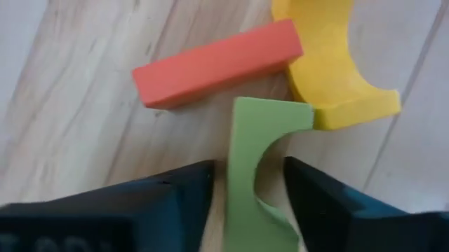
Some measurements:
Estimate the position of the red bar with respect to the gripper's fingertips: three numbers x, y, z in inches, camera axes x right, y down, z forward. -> (-0.5, -1.6, -1.2)
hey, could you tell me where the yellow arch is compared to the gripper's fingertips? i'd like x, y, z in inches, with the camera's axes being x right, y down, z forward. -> (1.6, -1.7, -0.2)
